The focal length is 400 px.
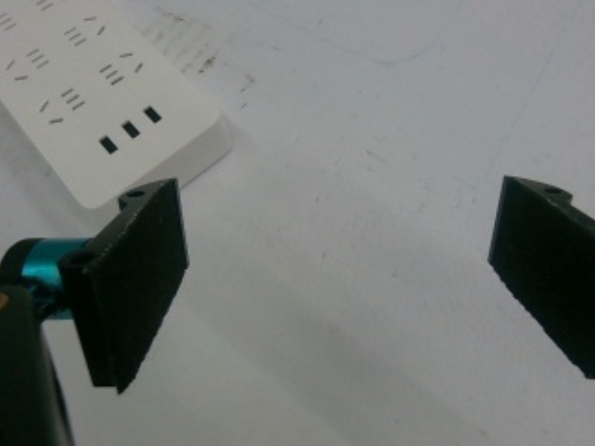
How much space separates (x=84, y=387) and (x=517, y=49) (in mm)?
308

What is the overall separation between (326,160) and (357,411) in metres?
0.132

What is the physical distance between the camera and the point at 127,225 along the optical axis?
8.3cm

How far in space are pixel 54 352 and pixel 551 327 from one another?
0.691 ft

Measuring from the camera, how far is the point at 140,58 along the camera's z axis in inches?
9.11

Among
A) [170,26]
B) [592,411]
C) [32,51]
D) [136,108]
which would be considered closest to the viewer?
[592,411]

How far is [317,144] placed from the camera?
237 millimetres

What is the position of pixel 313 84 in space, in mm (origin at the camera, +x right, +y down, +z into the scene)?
(10, -87, 255)

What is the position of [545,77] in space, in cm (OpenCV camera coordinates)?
(15.0, -8.8, 23.9)

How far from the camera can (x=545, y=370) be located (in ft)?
0.589

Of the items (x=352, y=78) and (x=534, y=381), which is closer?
(x=534, y=381)

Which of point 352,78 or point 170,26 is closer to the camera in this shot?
point 352,78

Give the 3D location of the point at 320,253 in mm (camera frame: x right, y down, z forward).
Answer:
(12, 16, 211)

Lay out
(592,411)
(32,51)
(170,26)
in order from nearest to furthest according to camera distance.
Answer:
(592,411) < (32,51) < (170,26)

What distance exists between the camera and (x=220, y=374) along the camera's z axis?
0.623ft

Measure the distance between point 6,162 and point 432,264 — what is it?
0.253 metres

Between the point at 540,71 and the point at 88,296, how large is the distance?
0.891ft

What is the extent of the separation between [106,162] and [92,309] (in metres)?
0.153

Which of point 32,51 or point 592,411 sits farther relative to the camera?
point 32,51

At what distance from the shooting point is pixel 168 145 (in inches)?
8.10

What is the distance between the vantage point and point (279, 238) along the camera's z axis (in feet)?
0.707

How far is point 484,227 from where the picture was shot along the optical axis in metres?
0.208

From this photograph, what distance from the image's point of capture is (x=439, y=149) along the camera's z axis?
0.749 feet
